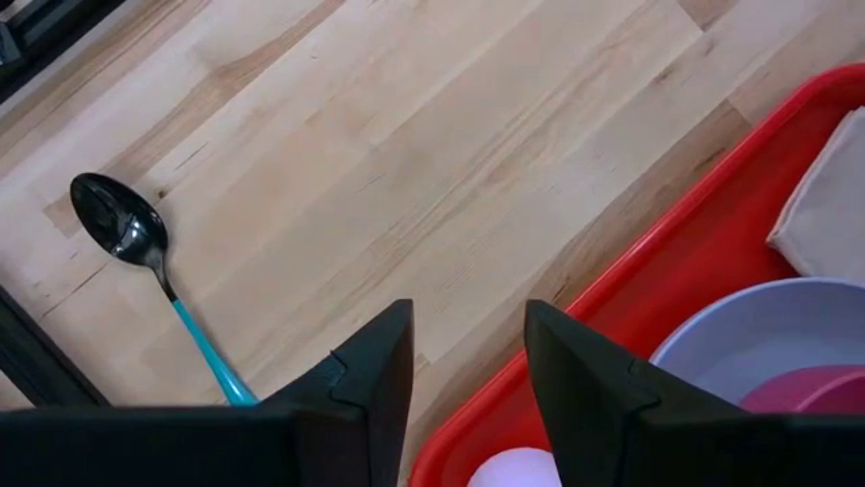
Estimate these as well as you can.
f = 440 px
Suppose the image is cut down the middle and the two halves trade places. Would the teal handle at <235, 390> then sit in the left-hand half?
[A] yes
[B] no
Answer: B
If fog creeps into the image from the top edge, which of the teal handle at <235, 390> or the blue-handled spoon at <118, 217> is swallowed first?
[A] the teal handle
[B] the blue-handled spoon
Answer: B
